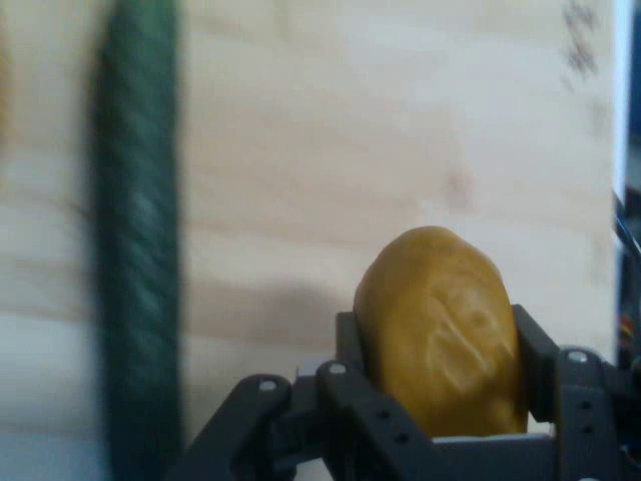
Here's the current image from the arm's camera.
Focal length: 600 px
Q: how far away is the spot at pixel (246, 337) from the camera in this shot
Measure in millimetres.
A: The spot at pixel (246, 337) sits 269mm from the camera.
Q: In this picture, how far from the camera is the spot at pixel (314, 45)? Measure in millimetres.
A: From where the picture was taken, the spot at pixel (314, 45) is about 292mm away.
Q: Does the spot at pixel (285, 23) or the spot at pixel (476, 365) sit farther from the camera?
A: Measured from the camera, the farther of the spot at pixel (285, 23) and the spot at pixel (476, 365) is the spot at pixel (285, 23).
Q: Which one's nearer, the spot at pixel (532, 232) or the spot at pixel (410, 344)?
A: In the depth comparison of the spot at pixel (532, 232) and the spot at pixel (410, 344), the closer one is the spot at pixel (410, 344).
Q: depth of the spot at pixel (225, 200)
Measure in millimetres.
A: From the viewpoint of this photo, the spot at pixel (225, 200) is 273mm away.
